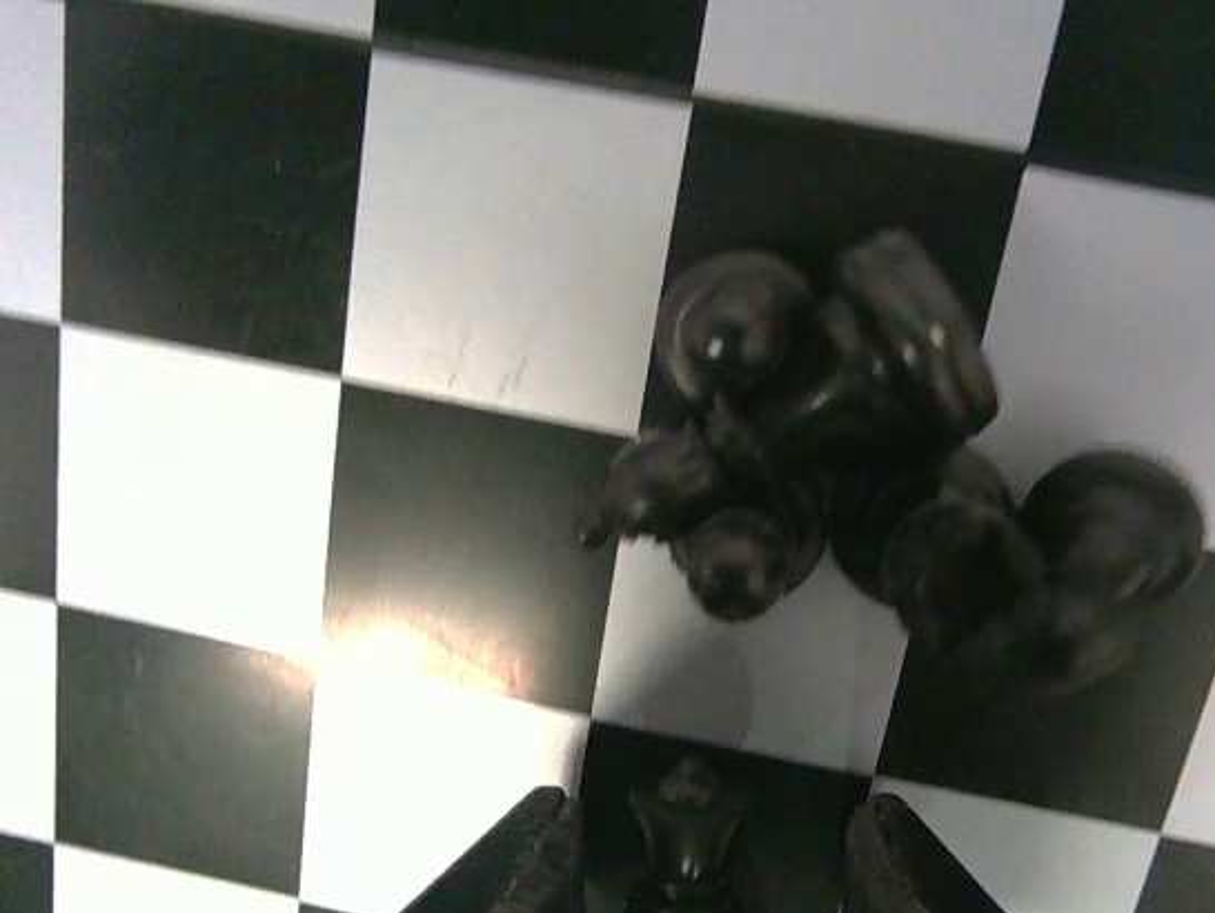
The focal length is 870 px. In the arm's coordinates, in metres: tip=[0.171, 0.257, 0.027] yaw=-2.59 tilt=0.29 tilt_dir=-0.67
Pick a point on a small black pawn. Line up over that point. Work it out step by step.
Small black pawn: at (684, 911)
Where the gripper would land: (724, 827)
Error right in the picture ≈ -0.003 m
Error up in the picture ≈ -0.005 m
Picture right, in the arm's axes = (cos(yaw), sin(yaw)) = (cos(-2.59), sin(-2.59)) = (-0.852, -0.524)
Picture up, in the arm's axes = (-sin(yaw), cos(yaw)) = (0.524, -0.852)
Move = error right * picture right + error up * picture up = -0.003 * (-0.852, -0.524) + (-0.005) * (0.524, -0.852) = (0.000, 0.006) m
New position = tip + move = (0.171, 0.257) + (0.000, 0.006) = (0.171, 0.263) m
Distance to move = sqrt(0.000^2 + 0.006^2) = 0.006 m
Already lined up (within 0.02 m)? 0.006 < 0.02, so yes
